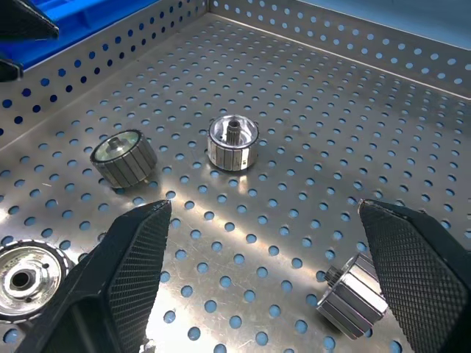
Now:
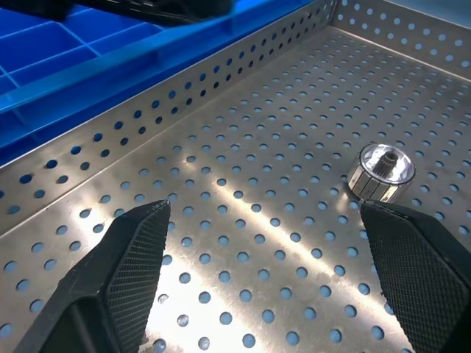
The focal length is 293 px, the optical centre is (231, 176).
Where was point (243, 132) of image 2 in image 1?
[113, 121]
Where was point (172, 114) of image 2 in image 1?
[35, 112]
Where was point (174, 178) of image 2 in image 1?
[38, 174]
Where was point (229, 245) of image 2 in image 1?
[90, 228]
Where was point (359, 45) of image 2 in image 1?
[235, 28]
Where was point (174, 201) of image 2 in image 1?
[36, 196]
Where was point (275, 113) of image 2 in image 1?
[147, 101]
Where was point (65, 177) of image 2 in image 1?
out of view
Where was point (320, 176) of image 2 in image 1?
[185, 152]
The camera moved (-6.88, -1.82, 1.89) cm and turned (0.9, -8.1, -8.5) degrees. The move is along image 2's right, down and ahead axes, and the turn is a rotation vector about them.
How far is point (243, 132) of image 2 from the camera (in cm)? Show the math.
In image 1: (113, 121)
Lens distortion: small
With the camera's turn undone = (113, 121) rotated by (-0.9, 8.1, 8.5) degrees = (167, 115)
Parallax in x = 167 − 243 = -76 px
Pixels from centre = 167 − 231 = -64 px
Depth = (focal length × move right − pixels from centre × move ahead) / parallax = (293 × (-6.88) − (-64) × 1.89) / (-76) = (-2015.84 − (-120.96)) / (-76) = -1894.88 / (-76) = 24.9 cm
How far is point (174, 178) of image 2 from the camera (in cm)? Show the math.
In image 1: (38, 174)
Lens distortion: small
With the camera's turn undone = (38, 174) rotated by (-0.9, 8.1, 8.5) degrees = (94, 155)
Parallax in x = 94 − 174 = -80 px
Pixels from centre = 94 − 231 = -137 px
Depth = (focal length × move right − pixels from centre × move ahead) / parallax = (293 × (-6.88) − (-137) × 1.89) / (-80) = (-2015.84 − (-258.93)) / (-80) = -1756.91 / (-80) = 22.0 cm
